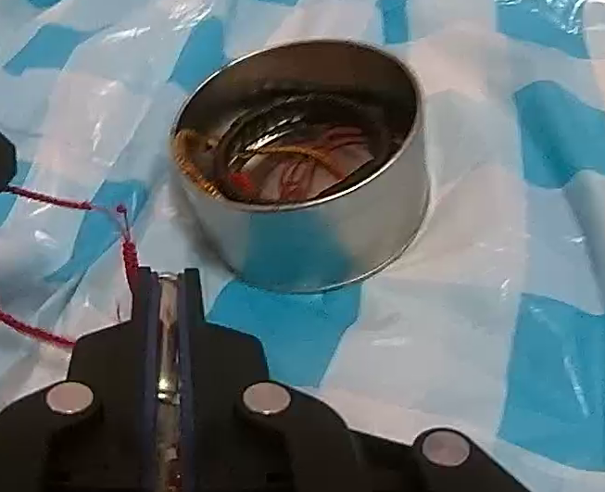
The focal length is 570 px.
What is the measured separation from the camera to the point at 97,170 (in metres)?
0.26

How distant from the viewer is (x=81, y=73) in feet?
0.89

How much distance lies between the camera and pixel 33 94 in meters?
0.27

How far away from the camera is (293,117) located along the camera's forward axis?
0.26 meters

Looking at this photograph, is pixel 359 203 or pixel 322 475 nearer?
pixel 322 475

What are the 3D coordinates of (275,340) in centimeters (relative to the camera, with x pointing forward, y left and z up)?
(19.9, 0.9, -3.3)

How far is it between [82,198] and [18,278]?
5.0 centimetres

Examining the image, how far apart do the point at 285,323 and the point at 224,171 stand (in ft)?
0.24

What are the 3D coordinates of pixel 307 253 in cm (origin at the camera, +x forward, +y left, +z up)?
(19.9, -0.2, -0.3)

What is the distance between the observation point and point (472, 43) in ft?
0.92

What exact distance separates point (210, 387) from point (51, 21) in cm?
31.5

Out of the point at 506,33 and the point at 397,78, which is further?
the point at 506,33

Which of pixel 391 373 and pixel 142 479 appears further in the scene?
pixel 391 373

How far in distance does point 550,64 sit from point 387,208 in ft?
0.45

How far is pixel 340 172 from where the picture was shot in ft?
0.80

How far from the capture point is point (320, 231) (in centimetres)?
19.0

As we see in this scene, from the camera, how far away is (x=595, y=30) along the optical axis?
0.28m

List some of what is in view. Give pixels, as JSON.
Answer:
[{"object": "thin metal bangle", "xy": [165, 377]}]
